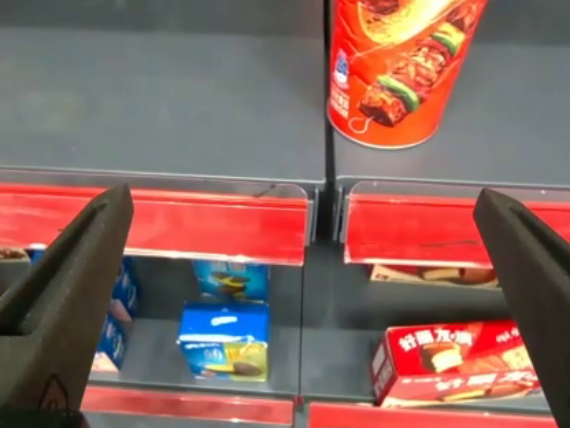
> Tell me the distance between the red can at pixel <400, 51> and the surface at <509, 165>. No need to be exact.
The 3D distance between the red can at pixel <400, 51> and the surface at <509, 165> comes to 3in.
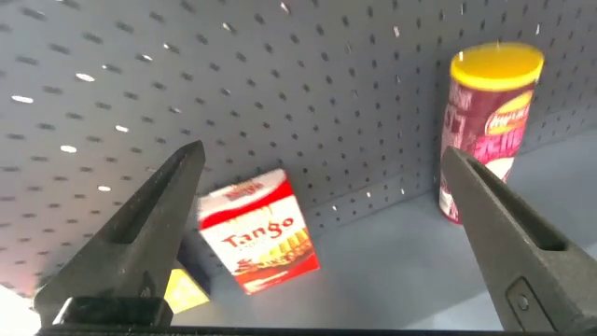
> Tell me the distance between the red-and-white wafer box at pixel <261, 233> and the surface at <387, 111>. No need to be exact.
The 3D distance between the red-and-white wafer box at pixel <261, 233> and the surface at <387, 111> comes to 8in.
